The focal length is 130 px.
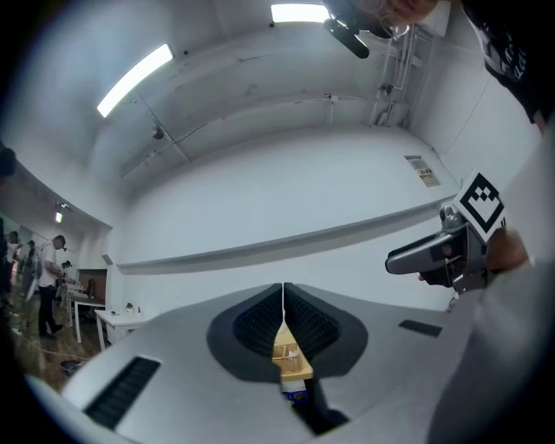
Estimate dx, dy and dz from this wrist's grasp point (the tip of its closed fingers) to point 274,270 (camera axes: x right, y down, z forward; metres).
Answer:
(-0.054, 0.394, 1.003)

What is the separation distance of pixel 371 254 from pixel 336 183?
2.494 feet

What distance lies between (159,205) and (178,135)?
1054mm

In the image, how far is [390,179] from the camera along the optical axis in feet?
3.776

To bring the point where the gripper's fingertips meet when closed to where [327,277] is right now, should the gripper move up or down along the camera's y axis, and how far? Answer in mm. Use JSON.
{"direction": "down", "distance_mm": 429}

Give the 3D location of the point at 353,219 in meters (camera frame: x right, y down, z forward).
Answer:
(0.631, -0.006, 1.034)

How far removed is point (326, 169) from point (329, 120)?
0.921m

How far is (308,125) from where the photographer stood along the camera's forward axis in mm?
1654

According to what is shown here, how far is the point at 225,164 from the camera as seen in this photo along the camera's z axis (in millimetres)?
1594

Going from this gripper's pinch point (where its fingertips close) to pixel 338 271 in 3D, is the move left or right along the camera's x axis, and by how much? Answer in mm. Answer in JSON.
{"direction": "right", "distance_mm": 500}

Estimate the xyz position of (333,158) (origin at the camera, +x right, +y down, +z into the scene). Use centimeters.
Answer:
(62.3, -72.5, 137.2)

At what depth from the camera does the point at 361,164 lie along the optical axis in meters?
1.285

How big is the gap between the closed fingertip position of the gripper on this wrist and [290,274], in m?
1.060

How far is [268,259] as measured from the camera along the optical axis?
1.162 metres

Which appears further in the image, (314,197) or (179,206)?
(179,206)

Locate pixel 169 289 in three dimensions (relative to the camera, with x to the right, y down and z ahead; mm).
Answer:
(-1270, 794, 1141)

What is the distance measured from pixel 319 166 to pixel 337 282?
1164 millimetres

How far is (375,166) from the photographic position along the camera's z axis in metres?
1.252

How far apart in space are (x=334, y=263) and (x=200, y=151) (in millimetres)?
2343

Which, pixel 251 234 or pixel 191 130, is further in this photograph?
pixel 191 130

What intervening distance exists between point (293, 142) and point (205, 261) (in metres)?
1.791

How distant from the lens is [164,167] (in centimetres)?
176.9

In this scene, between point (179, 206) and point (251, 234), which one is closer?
point (251, 234)

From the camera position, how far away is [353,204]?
1093 mm

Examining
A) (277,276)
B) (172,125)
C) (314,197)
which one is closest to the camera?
(277,276)

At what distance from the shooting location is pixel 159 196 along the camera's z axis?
1.606m

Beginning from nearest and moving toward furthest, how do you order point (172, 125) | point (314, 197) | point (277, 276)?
point (277, 276)
point (314, 197)
point (172, 125)
